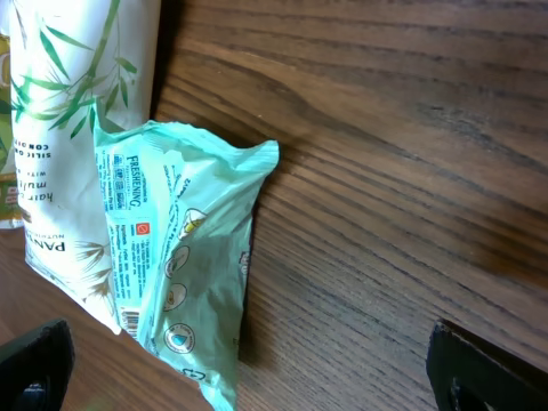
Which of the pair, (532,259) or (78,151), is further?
(78,151)

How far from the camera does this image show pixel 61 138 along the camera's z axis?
0.14 metres

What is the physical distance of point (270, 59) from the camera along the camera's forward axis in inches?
5.34

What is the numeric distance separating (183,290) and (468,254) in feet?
0.33

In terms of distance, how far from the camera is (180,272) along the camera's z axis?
0.14 meters

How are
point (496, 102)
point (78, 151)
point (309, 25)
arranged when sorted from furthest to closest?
point (78, 151), point (309, 25), point (496, 102)

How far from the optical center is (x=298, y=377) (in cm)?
16.2

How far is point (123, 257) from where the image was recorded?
15.1 cm

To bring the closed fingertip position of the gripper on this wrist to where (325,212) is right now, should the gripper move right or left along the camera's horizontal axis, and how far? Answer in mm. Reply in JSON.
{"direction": "right", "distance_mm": 26}

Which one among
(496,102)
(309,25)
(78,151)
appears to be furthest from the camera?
(78,151)

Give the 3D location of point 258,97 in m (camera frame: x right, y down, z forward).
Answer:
(-0.006, -0.041, 0.141)

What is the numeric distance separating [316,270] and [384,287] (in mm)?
26

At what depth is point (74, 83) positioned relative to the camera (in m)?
0.13

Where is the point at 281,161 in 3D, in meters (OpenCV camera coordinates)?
(0.003, -0.017, 0.143)

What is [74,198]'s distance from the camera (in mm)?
156

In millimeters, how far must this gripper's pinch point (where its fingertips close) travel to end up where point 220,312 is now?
64

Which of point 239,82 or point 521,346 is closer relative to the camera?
point 521,346

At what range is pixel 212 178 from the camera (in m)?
0.12

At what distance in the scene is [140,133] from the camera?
13.1cm

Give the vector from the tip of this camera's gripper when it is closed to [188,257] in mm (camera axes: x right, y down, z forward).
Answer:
(-24, -15, 40)

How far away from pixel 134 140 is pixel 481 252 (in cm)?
12.0

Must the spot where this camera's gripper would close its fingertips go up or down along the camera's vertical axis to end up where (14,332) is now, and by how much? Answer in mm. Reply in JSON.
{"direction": "down", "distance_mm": 81}

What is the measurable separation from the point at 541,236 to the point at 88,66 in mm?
152

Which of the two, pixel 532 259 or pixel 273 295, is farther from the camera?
pixel 273 295

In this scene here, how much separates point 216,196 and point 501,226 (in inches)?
3.34

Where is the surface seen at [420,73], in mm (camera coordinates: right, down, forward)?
(43, -39, 113)

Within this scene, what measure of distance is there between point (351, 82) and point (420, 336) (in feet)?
0.29
